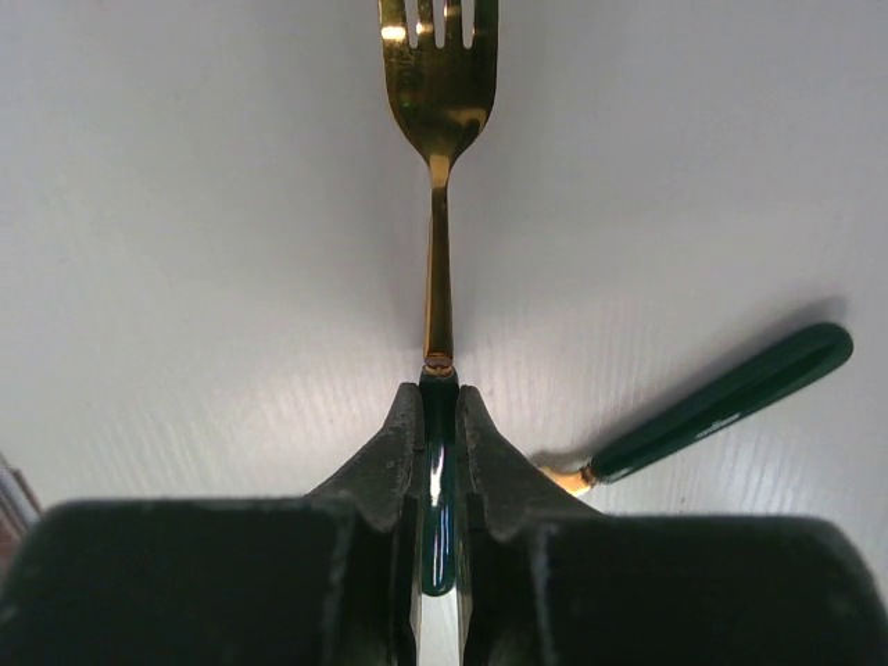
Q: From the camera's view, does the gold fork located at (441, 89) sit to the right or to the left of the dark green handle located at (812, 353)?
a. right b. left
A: b
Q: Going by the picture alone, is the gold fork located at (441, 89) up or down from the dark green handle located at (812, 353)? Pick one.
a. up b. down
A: a
